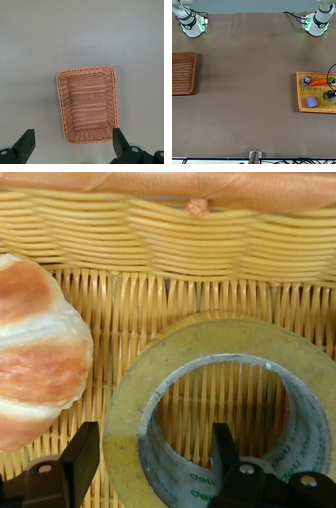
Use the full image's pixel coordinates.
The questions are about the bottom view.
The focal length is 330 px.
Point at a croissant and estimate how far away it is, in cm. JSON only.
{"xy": [11, 350], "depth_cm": 13.9}
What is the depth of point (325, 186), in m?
0.12
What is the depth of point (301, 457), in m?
0.16
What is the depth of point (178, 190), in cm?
12.2
